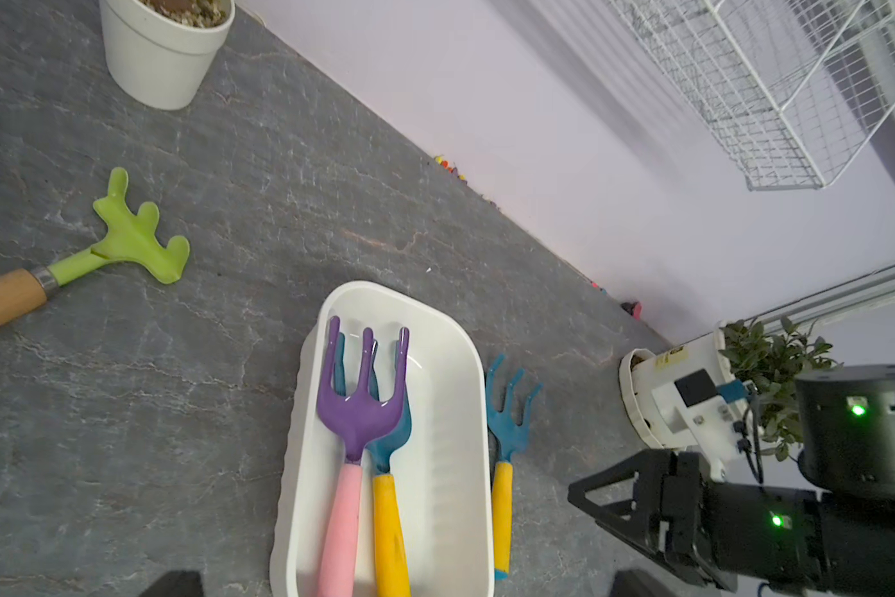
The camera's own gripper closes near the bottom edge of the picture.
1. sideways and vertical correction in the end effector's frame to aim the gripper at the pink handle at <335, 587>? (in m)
0.042m to the left; 0.179m down
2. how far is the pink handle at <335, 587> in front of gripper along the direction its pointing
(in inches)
5.1in
